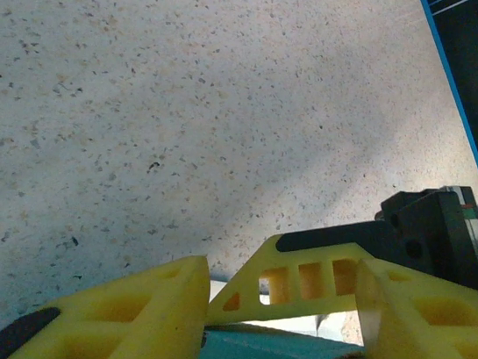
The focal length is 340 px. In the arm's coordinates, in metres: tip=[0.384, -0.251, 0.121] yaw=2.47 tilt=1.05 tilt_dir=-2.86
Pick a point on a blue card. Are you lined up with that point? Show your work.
Blue card: at (277, 348)
Where the gripper would land if lowered vertically: (229, 273)
Error right in the image ≈ 0.001 m
Error up in the image ≈ -0.019 m
Image right, in the arm's axes = (cos(yaw), sin(yaw)) = (cos(2.47), sin(2.47)) = (-0.783, 0.622)
Image up, in the arm's axes = (-sin(yaw), cos(yaw)) = (-0.622, -0.783)
Move = error right × image right + error up × image up = 0.001 × (-0.783, 0.622) + (-0.019) × (-0.622, -0.783) = (0.011, 0.015) m
New position = tip + move = (0.384, -0.251) + (0.011, 0.015) = (0.395, -0.236) m
Length of the move = √(0.011² + 0.015²) = 0.019 m
Lined up (within 0.02 m)? 0.019 < 0.02, so yes
